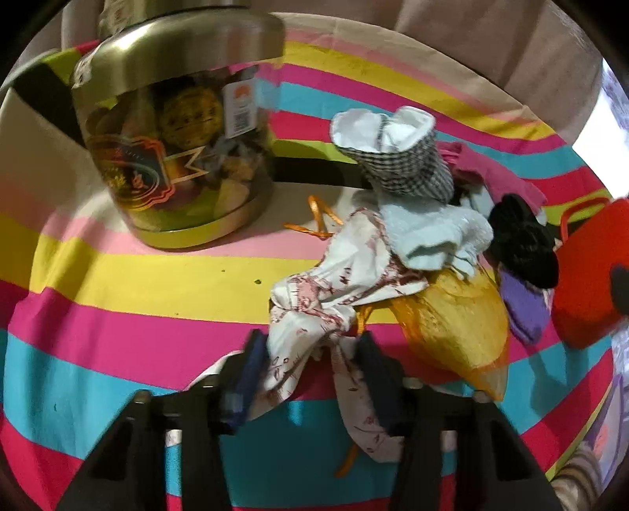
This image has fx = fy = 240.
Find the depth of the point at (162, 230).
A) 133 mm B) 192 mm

A

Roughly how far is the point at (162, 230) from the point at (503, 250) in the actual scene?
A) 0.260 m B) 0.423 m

A

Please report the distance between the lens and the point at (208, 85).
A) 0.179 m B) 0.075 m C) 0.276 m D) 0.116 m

B

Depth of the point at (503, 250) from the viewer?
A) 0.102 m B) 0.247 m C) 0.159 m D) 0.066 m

C

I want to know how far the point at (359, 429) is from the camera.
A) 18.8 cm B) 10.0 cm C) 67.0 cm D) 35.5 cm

B

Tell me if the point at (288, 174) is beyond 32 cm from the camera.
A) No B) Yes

A

